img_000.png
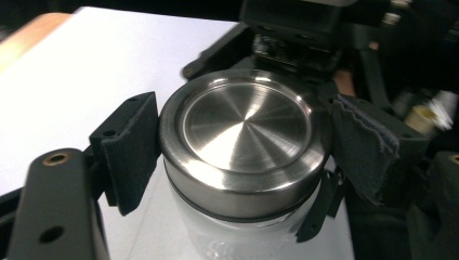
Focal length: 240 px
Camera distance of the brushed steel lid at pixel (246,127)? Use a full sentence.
The distance between the lens and the brushed steel lid at pixel (246,127) is 10.7 centimetres.
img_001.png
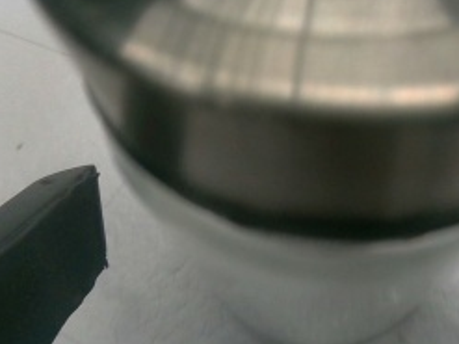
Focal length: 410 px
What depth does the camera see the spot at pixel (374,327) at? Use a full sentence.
Seen from the camera, the spot at pixel (374,327) lies at a depth of 11.9 centimetres.
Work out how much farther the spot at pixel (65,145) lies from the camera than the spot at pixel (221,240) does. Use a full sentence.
Relative to the spot at pixel (221,240), the spot at pixel (65,145) is further back by 3.0 centimetres.
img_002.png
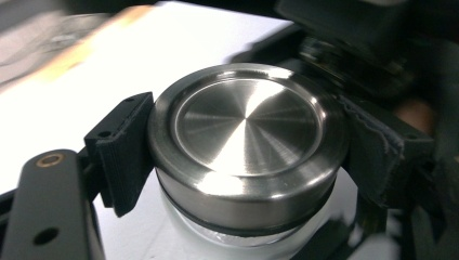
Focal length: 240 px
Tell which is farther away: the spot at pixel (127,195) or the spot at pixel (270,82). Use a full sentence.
Of the spot at pixel (127,195) and the spot at pixel (270,82), the one with the larger depth is the spot at pixel (270,82).
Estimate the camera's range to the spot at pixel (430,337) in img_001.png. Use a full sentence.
The spot at pixel (430,337) in img_001.png sits 11.5 centimetres from the camera.
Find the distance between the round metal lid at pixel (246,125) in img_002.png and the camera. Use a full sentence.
The range from the camera to the round metal lid at pixel (246,125) in img_002.png is 8.9 centimetres.
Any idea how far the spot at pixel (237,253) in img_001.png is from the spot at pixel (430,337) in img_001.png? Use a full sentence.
Going straight from the spot at pixel (237,253) in img_001.png to the spot at pixel (430,337) in img_001.png covers 6.3 centimetres.
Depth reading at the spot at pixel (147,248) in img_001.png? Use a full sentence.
The spot at pixel (147,248) in img_001.png has a depth from the camera of 14.2 centimetres.
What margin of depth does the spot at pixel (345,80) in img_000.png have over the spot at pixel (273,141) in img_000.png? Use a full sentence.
The extra depth of the spot at pixel (345,80) in img_000.png over the spot at pixel (273,141) in img_000.png is 4.0 centimetres.
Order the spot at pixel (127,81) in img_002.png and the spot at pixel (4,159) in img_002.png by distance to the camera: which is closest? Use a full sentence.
Between the spot at pixel (127,81) in img_002.png and the spot at pixel (4,159) in img_002.png, the one that comes first in depth is the spot at pixel (4,159) in img_002.png.
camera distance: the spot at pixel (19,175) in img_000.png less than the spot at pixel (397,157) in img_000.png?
No.
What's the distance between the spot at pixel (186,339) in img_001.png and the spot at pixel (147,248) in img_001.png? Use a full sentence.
The direct distance between the spot at pixel (186,339) in img_001.png and the spot at pixel (147,248) in img_001.png works out to 3.3 centimetres.
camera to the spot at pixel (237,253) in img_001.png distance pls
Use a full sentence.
The camera is separated from the spot at pixel (237,253) in img_001.png by 13.6 centimetres.
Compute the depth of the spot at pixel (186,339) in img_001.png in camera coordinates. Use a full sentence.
Measured from the camera, the spot at pixel (186,339) in img_001.png is 12.6 centimetres away.
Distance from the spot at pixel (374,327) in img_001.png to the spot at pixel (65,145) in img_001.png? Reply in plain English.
Straight-line distance, the spot at pixel (65,145) in img_001.png to the spot at pixel (374,327) in img_001.png: 13.3 centimetres.
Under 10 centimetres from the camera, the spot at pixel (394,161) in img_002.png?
Yes.
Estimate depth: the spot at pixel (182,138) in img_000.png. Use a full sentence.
The camera sees the spot at pixel (182,138) in img_000.png at a depth of 9.5 centimetres.
